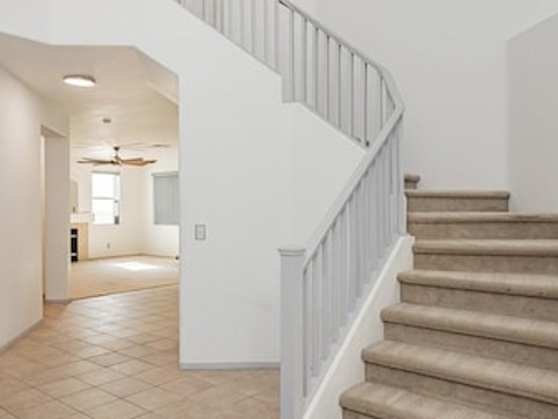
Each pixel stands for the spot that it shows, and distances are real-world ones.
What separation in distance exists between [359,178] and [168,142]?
699 cm

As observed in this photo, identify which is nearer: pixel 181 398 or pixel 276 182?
pixel 181 398

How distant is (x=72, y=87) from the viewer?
4893mm

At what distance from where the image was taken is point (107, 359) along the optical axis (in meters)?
4.14

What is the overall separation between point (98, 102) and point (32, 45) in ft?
6.59

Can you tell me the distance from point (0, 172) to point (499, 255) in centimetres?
403

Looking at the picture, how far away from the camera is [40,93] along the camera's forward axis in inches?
202

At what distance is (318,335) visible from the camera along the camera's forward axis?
2542mm

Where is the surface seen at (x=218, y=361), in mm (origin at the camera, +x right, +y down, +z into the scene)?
(-535, 1301, 4051)

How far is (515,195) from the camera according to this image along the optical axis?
14.6 ft

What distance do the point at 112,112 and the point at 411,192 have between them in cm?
412

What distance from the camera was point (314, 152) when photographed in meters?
4.14

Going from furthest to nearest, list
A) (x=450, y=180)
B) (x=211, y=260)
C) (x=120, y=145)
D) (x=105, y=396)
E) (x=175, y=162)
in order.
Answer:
(x=175, y=162), (x=120, y=145), (x=450, y=180), (x=211, y=260), (x=105, y=396)

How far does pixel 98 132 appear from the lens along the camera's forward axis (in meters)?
7.74

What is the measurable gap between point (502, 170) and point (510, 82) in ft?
2.57

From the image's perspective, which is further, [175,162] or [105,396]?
[175,162]

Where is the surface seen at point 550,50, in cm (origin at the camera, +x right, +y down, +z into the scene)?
(209, -125, 416)

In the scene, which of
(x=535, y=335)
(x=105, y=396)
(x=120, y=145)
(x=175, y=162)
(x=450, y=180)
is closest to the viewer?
(x=535, y=335)

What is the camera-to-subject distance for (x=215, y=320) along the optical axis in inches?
159

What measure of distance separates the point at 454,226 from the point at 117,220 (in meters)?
10.9

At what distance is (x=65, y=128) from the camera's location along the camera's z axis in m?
6.21

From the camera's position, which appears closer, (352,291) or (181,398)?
(352,291)

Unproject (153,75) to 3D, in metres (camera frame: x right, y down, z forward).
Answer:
(-1.19, -1.26, 4.38)
